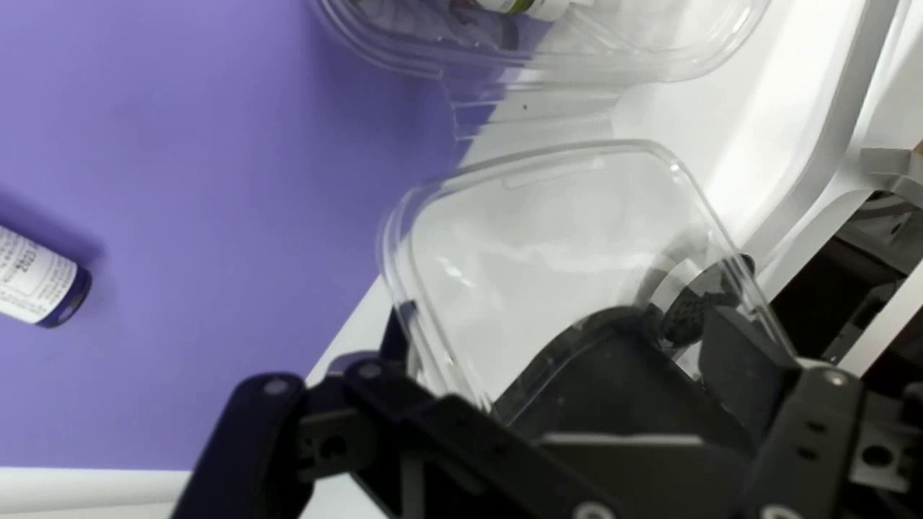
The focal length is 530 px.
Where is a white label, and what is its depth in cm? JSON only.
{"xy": [37, 271], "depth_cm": 17.2}
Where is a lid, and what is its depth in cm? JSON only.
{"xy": [562, 262], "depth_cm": 34.1}
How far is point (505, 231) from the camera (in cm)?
29.8
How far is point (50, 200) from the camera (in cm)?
17.9
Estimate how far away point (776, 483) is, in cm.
7.6
